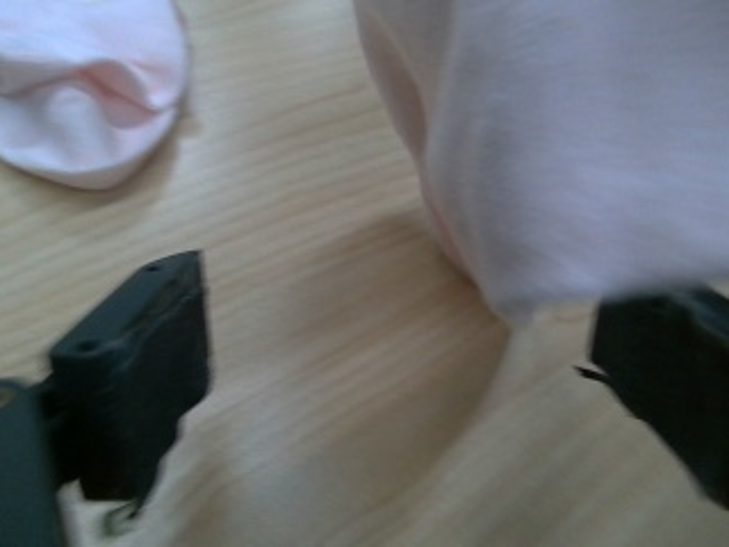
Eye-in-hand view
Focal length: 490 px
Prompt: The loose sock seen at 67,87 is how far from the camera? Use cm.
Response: 15.4

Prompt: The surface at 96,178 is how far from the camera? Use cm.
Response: 15.0

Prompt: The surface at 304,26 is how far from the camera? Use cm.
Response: 24.7

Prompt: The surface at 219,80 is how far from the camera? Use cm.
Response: 20.5

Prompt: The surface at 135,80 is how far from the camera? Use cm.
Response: 16.5

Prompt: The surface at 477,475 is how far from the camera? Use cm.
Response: 11.9

